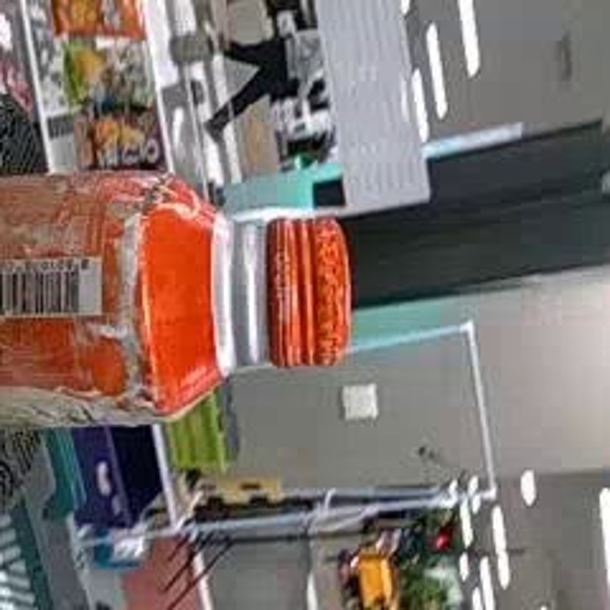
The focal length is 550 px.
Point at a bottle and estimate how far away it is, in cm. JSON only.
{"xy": [31, 301], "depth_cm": 12.1}
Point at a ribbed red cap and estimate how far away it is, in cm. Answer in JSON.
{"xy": [308, 247], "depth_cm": 13.3}
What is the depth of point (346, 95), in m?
1.309
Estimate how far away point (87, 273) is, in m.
0.119
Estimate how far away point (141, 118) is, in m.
1.388
